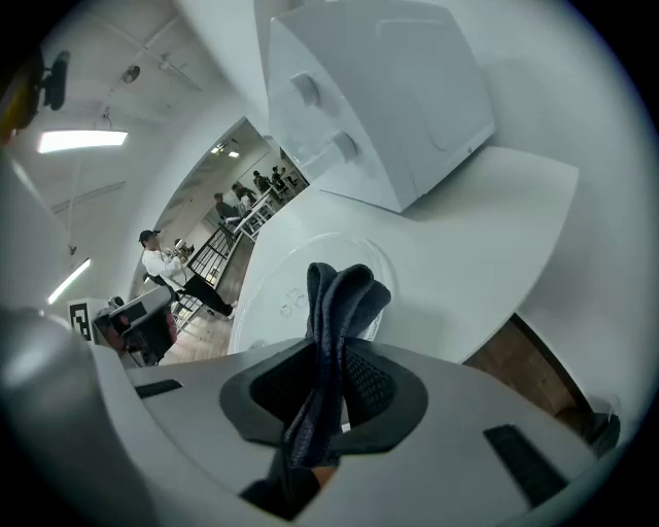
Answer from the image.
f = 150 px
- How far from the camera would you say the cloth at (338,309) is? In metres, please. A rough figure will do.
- 0.10 m.
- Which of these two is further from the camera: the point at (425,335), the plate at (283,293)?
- The plate at (283,293).
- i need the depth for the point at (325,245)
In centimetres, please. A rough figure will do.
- 28 cm.
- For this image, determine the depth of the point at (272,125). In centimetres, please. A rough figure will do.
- 30 cm.
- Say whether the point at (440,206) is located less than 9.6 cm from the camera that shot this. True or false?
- False.
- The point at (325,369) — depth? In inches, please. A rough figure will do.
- 3 in.
